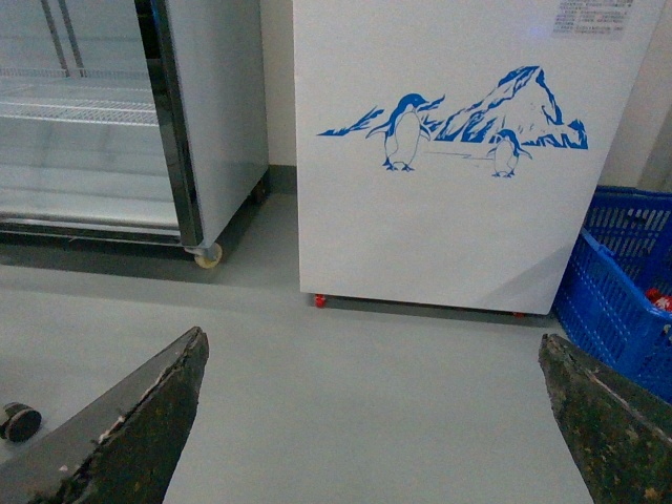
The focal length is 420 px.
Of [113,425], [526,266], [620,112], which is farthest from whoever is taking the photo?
[526,266]

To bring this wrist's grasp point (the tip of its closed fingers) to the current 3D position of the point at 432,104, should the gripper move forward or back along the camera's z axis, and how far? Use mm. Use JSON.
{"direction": "forward", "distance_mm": 558}

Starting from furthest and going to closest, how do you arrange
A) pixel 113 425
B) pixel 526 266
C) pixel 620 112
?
pixel 526 266
pixel 620 112
pixel 113 425

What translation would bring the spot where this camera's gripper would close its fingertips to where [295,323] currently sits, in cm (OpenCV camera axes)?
(-9.2, 11.5, 77.0)

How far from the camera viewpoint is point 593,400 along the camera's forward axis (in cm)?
8.1

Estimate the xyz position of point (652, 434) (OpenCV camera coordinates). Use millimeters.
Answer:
(52, 29, 68)

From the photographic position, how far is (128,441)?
0.226 ft

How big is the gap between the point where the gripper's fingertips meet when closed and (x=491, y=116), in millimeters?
654

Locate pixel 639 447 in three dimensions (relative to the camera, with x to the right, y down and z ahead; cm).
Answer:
(5.2, 3.2, 7.1)

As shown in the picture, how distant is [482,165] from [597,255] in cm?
27.0

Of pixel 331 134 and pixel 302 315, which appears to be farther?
pixel 302 315

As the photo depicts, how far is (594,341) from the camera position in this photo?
2.457 ft

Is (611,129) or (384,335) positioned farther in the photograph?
(384,335)

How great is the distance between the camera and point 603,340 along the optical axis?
733mm

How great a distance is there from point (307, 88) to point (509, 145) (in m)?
0.340

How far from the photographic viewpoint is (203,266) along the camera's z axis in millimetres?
1019

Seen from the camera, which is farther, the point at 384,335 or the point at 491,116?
the point at 384,335

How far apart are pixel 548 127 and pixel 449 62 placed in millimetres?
188

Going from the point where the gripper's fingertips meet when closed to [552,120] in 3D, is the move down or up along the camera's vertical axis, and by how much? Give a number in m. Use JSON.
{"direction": "up", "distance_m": 0.236}

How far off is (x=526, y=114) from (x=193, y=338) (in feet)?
2.263

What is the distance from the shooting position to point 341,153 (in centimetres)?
72.1

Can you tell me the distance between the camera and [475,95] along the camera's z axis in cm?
64.1

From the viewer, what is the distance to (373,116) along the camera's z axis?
68.1cm

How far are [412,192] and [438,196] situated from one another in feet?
0.154

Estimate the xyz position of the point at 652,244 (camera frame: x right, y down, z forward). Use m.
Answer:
(0.718, -0.032, 0.940)

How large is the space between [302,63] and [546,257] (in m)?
0.551

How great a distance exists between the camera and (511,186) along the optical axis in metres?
0.714
